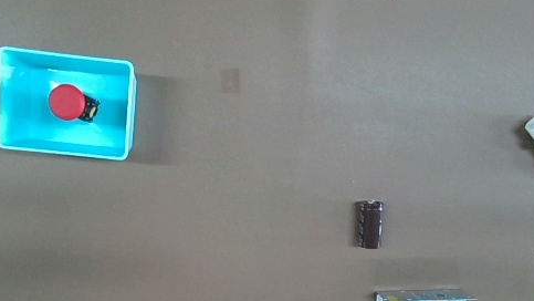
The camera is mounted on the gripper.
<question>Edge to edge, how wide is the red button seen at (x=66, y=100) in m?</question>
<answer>0.037</answer>
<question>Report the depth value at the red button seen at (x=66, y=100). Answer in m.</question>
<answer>0.443</answer>
